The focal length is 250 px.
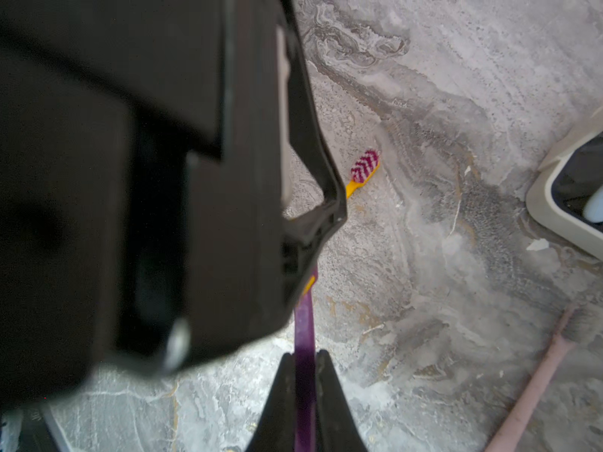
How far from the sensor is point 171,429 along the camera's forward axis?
191mm

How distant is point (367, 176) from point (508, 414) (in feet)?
0.522

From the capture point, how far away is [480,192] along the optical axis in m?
0.175

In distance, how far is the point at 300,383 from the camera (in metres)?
0.083

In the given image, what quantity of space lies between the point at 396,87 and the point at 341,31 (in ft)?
0.263

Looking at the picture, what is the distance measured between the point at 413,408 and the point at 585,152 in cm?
17.9

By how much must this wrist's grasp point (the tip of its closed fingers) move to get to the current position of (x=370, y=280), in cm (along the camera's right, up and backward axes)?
(4.6, 1.4, -8.4)

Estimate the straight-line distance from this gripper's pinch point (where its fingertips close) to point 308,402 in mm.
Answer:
15

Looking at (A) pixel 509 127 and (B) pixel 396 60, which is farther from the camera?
(B) pixel 396 60

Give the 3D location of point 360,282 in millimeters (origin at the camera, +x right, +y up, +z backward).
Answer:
(42, -38, -181)

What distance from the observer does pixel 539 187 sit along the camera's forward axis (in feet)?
0.508

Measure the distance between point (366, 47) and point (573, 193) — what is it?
0.185 m

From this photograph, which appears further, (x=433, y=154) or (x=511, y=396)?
(x=433, y=154)

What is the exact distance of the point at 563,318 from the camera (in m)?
0.146

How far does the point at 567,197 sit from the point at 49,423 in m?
0.407

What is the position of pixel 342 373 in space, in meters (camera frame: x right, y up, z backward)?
(0.028, -0.093, -0.171)

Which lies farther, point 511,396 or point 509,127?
point 509,127

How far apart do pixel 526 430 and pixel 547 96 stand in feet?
0.673

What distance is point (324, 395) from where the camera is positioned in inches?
2.79

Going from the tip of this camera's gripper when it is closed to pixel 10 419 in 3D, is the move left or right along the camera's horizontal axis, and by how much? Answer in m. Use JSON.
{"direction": "left", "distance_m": 0.228}

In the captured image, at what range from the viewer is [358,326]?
0.574ft

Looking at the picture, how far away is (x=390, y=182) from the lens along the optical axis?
192 millimetres

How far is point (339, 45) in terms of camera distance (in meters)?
0.232

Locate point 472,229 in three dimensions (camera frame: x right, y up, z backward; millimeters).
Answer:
(118, -2, -171)

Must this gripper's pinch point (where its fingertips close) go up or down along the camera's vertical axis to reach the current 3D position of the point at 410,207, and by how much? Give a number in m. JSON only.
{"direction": "up", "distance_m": 0.063}
